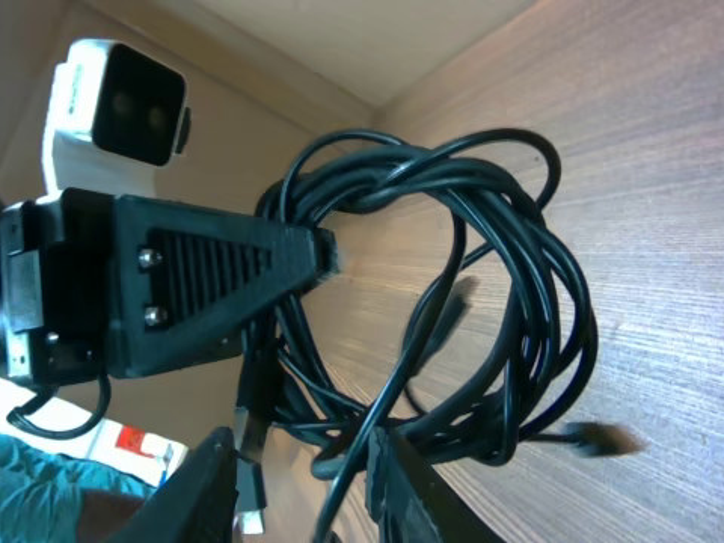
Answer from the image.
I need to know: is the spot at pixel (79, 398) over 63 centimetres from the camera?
Yes.

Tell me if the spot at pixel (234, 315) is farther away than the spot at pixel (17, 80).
No.

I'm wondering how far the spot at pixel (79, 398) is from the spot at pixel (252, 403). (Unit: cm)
82.9 centimetres.

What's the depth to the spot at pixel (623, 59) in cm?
42.4 centimetres.

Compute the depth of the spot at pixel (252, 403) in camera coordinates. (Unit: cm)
15.1 centimetres.

